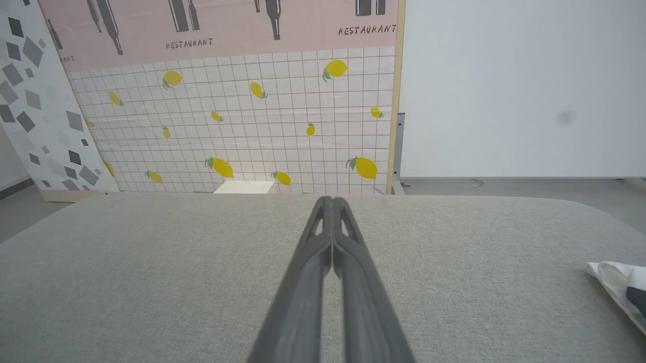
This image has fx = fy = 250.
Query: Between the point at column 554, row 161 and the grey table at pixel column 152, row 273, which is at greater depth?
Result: the point at column 554, row 161
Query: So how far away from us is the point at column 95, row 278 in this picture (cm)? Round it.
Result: ~30 centimetres
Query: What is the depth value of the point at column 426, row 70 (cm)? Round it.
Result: ~93 centimetres
